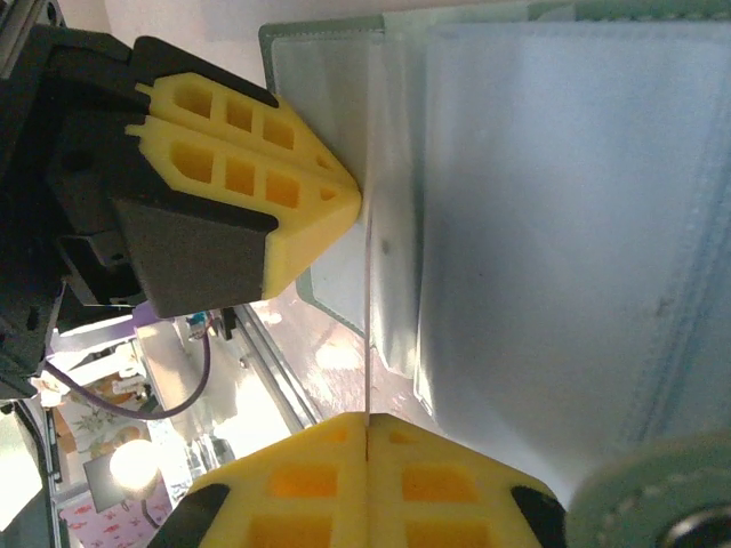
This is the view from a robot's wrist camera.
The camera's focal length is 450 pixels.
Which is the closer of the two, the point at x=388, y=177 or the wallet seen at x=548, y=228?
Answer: wallet seen at x=548, y=228
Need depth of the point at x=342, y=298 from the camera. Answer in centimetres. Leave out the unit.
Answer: 17.1
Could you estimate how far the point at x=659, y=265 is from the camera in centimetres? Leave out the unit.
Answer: 7.0
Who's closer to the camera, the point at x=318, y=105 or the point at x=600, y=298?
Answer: point at x=600, y=298
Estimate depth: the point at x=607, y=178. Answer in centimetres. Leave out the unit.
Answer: 7.3
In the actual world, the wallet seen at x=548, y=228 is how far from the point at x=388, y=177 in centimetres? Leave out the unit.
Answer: 5.0
